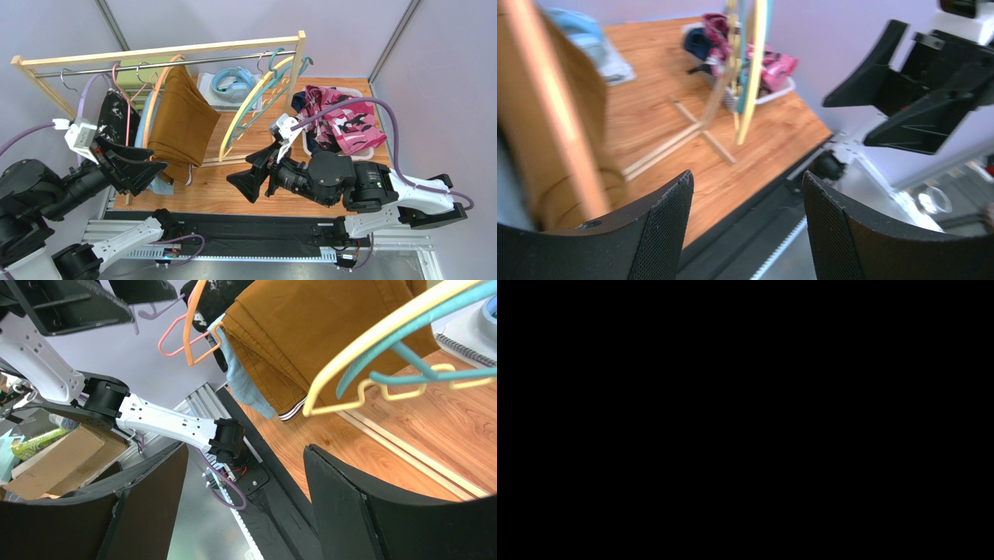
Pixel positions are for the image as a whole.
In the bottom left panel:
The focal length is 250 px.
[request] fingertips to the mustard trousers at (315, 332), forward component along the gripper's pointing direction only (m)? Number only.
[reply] 0.244
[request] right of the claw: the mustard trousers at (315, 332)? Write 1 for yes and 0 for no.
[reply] 1
